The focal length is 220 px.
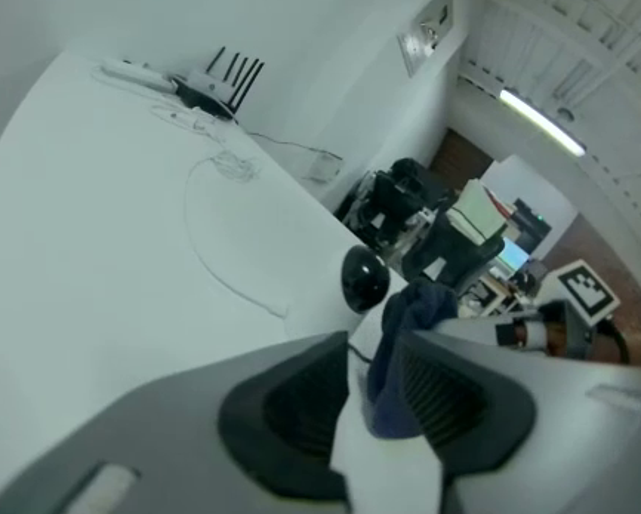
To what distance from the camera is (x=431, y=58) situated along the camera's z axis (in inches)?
44.03

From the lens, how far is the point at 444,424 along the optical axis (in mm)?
72

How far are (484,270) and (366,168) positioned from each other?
1323 millimetres

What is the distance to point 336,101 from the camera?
1.008 m

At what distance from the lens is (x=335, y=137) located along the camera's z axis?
4.007 feet

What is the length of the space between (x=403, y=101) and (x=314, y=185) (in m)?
0.977

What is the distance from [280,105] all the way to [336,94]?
1.008ft

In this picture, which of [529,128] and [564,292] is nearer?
[564,292]

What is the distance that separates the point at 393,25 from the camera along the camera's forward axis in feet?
2.439

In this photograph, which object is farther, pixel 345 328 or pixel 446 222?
pixel 446 222

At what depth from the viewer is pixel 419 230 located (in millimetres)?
2099

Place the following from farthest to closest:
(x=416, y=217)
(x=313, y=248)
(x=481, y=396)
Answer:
1. (x=416, y=217)
2. (x=313, y=248)
3. (x=481, y=396)

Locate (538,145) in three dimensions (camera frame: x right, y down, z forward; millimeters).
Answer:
(3140, -1558, 2047)

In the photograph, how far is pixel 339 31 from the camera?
805mm

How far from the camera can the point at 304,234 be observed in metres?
0.405

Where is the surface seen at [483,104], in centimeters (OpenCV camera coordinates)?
(242.8, -231.0, 233.7)

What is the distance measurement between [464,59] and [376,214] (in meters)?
2.684

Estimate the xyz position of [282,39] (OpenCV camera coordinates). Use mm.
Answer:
(-212, -912, 702)

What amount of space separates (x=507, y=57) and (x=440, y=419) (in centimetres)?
329.5

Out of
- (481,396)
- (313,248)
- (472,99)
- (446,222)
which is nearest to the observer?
(481,396)

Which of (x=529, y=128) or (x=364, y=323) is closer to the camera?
(x=364, y=323)

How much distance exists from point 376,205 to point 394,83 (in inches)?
41.66

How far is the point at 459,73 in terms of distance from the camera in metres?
2.076
